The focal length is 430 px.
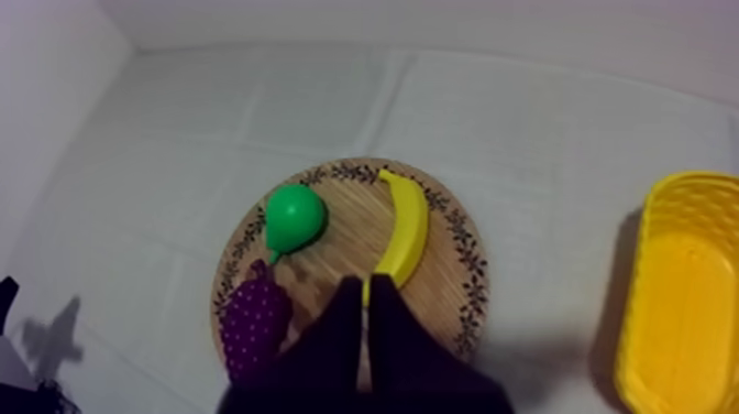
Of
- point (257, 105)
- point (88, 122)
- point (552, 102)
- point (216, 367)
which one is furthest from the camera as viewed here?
point (88, 122)

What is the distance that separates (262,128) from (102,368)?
410mm

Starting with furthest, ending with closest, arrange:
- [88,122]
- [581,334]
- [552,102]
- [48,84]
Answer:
[88,122] → [48,84] → [552,102] → [581,334]

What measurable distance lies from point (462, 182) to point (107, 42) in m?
0.839

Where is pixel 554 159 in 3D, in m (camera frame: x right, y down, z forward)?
(0.193, -0.055, 0.448)

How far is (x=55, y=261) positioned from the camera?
582mm

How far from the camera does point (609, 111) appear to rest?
45.9 centimetres

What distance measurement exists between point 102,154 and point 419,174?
0.605m

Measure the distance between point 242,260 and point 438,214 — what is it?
23.0 cm

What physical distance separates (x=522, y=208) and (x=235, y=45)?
0.572m

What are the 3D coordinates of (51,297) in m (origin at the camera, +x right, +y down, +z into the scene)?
(-0.554, 0.150, 0.548)

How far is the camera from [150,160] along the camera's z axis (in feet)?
2.036

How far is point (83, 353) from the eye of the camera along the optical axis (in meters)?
0.482

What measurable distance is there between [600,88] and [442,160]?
231 mm

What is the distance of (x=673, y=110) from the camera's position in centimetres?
43.9

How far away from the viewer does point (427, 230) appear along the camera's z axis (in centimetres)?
41.6

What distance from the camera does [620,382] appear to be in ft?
0.811

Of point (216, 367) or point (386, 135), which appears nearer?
point (216, 367)

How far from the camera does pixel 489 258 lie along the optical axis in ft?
1.367

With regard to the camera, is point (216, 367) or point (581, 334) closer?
point (581, 334)

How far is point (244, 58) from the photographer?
670 mm

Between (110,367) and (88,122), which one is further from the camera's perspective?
(88,122)

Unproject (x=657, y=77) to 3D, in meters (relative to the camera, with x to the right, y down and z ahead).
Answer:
(0.356, -0.169, 0.451)
